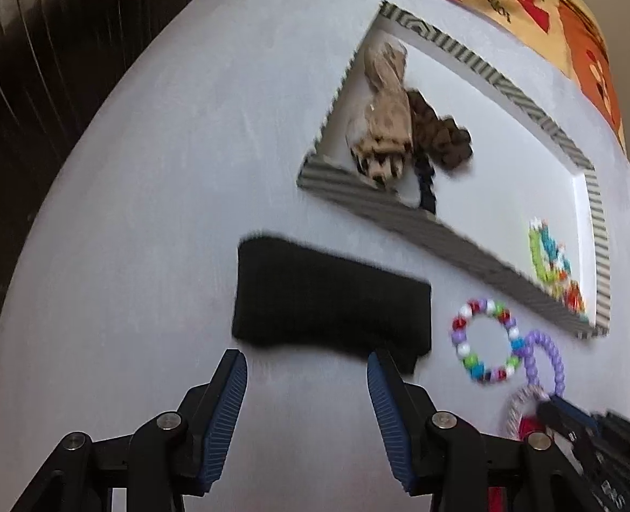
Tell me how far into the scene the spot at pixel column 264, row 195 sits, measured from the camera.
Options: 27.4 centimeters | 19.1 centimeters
19.1 centimeters
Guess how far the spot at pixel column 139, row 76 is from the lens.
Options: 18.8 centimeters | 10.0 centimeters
18.8 centimeters
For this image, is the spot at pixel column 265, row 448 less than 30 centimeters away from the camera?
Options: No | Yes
Yes
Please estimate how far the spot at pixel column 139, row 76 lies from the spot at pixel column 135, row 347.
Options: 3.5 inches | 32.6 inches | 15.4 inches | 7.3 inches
7.3 inches
